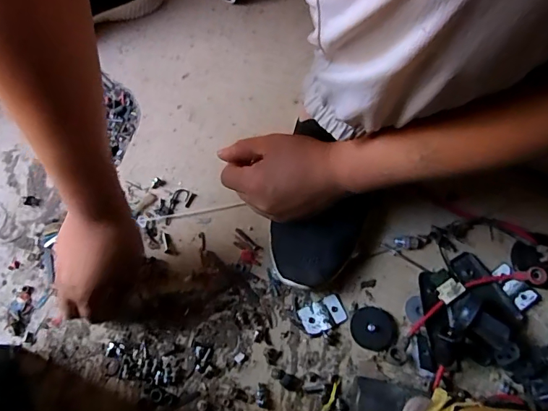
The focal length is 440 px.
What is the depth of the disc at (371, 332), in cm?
43.4
